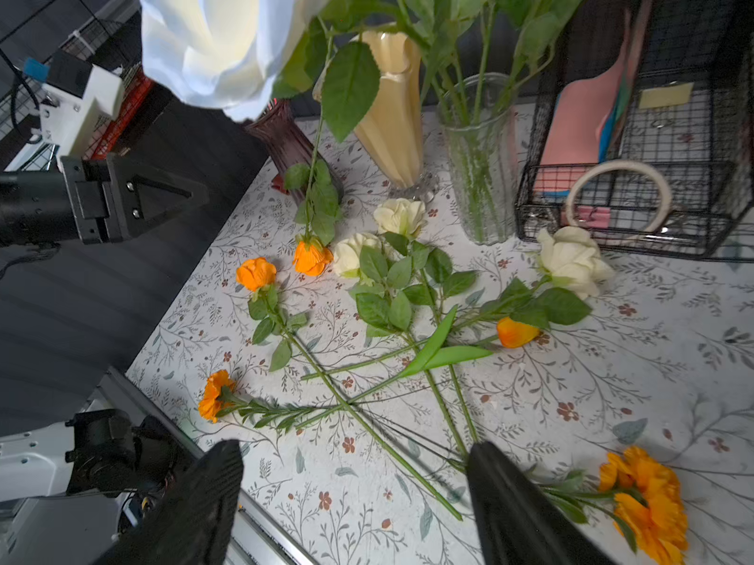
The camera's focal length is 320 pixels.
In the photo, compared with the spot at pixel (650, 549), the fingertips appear higher.
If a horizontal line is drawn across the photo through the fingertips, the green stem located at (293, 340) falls above it.
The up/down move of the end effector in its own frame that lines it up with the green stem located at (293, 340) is 222 millimeters down.
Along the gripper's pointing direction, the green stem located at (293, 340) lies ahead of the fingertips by 347 millimeters.
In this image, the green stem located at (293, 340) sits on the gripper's left.
